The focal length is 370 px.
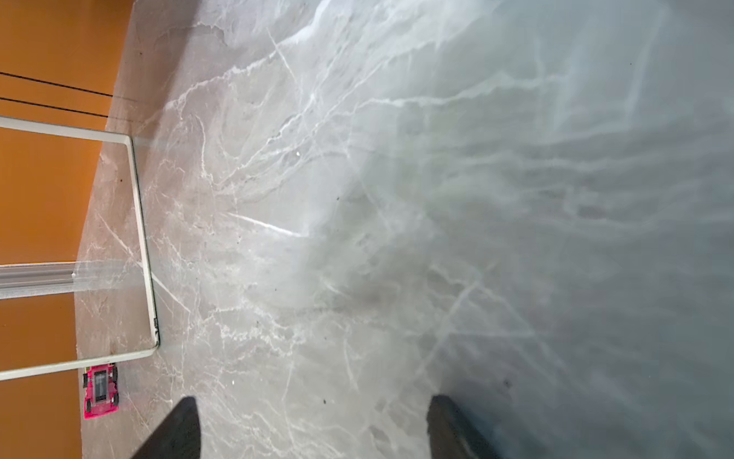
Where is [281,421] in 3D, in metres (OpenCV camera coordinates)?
(-0.037, 0.074, 0.155)

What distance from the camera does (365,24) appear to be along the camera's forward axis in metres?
0.121

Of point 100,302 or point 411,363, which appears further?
point 100,302

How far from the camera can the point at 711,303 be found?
7.0 cm

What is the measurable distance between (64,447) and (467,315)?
2.399 ft

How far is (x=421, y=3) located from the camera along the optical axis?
0.106 m

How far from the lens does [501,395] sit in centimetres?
9.4

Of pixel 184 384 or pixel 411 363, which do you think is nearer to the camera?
pixel 411 363

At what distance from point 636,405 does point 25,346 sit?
82.3cm

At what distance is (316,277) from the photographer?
0.139 meters

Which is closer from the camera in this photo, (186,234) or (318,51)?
(318,51)

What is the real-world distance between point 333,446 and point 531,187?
0.341 ft

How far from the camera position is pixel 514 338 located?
0.300ft

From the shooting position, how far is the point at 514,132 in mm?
90

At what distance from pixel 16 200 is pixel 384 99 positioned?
2.186 feet

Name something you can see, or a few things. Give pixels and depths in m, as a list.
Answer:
- pink car [101, 390]: 0.351 m

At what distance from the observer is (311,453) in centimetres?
14.1

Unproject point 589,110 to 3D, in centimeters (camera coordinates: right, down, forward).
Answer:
(4.4, -2.3, 8.0)
